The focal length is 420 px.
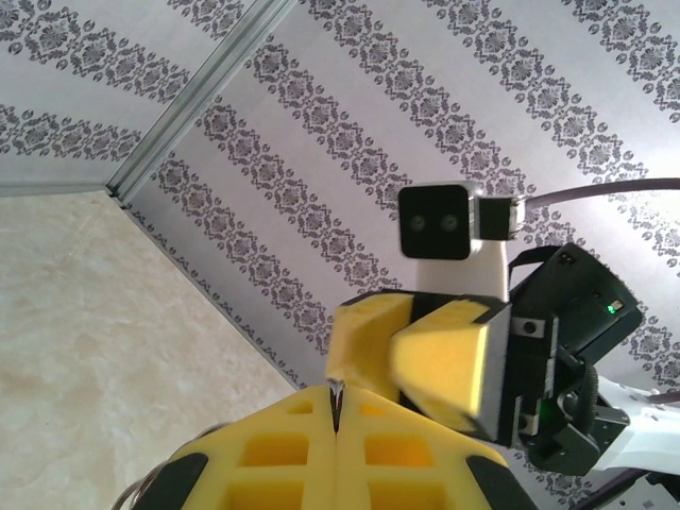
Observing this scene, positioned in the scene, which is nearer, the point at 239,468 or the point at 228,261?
the point at 239,468

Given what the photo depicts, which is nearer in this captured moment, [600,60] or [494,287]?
[494,287]

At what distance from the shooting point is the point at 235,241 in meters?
0.769

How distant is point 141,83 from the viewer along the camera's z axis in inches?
24.06

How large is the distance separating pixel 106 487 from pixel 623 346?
76.7cm

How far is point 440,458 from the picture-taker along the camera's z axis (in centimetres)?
6.5

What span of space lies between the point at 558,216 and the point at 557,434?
0.490 meters

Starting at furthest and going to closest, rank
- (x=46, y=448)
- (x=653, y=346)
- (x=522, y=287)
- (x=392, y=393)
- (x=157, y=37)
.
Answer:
(x=653, y=346) > (x=157, y=37) > (x=46, y=448) > (x=522, y=287) > (x=392, y=393)

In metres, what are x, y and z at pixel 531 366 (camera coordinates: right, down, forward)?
(0.095, 0.051, 0.198)

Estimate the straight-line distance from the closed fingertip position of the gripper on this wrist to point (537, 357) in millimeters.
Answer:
143

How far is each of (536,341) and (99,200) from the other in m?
0.672

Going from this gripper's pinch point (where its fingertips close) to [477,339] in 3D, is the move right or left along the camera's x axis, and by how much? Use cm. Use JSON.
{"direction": "right", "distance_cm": 5.3}

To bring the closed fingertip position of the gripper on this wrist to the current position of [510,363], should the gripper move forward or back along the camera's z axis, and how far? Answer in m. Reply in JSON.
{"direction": "forward", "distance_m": 0.109}

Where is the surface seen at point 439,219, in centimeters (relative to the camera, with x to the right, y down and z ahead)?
(5.8, -2.1, 22.7)

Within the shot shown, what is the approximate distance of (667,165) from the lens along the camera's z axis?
0.632m

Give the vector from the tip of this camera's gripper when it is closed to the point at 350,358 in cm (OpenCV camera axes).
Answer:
(0.6, 0.5, 7.2)

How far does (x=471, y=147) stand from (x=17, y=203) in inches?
25.58

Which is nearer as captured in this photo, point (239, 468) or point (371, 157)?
point (239, 468)

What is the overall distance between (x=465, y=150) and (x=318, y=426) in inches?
26.44

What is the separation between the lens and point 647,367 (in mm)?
696

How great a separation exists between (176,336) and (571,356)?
481 mm

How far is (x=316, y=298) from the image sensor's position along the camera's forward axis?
0.764 m

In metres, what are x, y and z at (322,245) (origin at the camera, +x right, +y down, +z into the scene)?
(-0.018, -0.022, 0.744)

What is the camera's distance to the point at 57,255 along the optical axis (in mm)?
513

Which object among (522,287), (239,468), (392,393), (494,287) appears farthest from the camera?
(522,287)

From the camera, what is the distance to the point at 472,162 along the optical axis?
2.220 ft

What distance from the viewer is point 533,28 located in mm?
625
